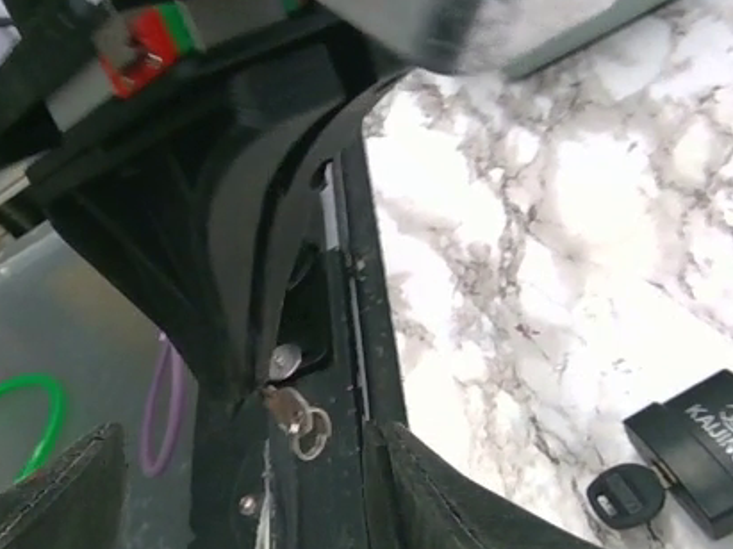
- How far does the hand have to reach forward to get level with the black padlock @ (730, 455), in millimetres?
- About 56 millimetres, forward only.
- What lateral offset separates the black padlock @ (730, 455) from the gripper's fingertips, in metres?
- Just about 0.18 metres right.
